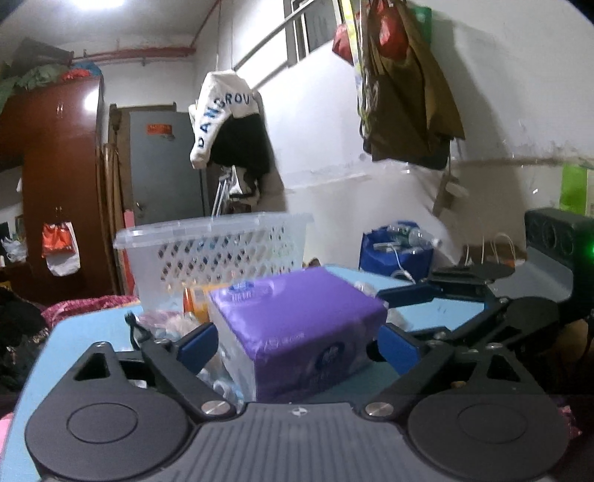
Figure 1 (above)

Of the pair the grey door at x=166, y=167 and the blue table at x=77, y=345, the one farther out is the grey door.
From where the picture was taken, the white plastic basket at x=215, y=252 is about 33.6 centimetres away.
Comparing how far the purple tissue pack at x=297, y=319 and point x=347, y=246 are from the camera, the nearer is the purple tissue pack at x=297, y=319.
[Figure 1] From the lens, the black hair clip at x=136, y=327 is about 17.3 centimetres away.
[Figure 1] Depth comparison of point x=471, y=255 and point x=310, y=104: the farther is point x=310, y=104.
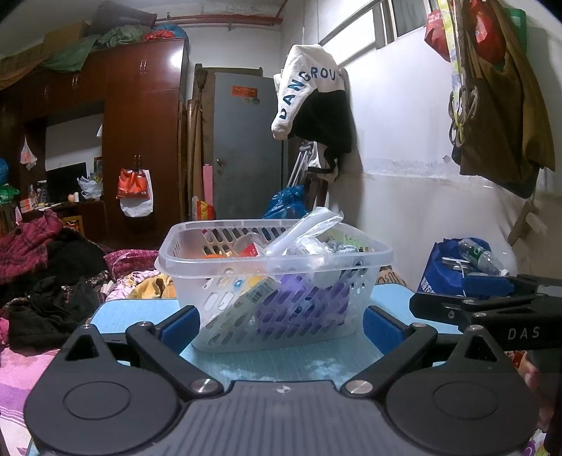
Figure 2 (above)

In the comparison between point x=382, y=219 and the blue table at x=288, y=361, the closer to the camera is the blue table at x=288, y=361.
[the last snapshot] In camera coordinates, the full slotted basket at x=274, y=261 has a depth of 25.9 centimetres.
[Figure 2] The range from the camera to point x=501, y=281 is 18.1 centimetres.
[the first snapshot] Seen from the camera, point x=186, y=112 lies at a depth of 242.4 centimetres.
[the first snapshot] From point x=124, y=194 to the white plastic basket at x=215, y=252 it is 259.8 centimetres.
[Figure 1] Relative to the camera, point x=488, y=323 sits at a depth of 13.9 centimetres.
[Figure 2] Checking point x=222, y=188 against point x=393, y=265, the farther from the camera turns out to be point x=222, y=188.
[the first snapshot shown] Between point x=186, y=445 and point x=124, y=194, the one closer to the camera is point x=186, y=445.
